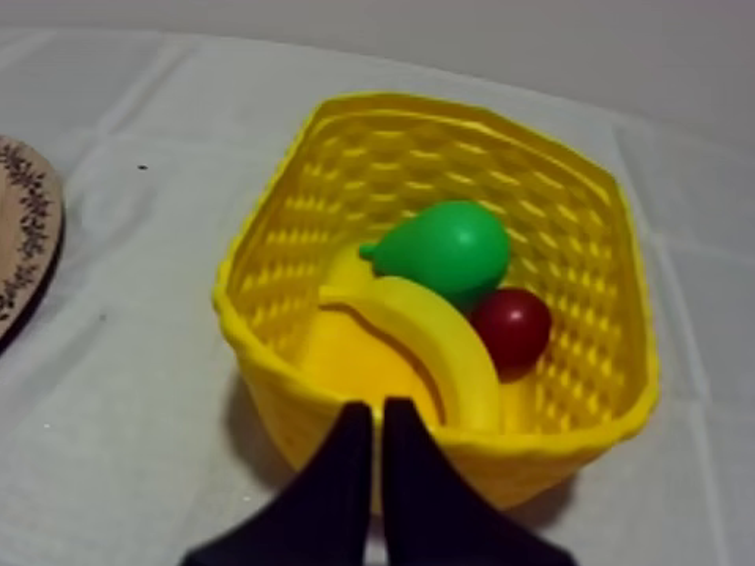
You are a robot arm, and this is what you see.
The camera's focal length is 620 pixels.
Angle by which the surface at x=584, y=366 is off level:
76 degrees
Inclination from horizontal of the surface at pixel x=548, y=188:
83 degrees
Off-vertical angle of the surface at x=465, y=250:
53 degrees
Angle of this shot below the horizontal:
45 degrees
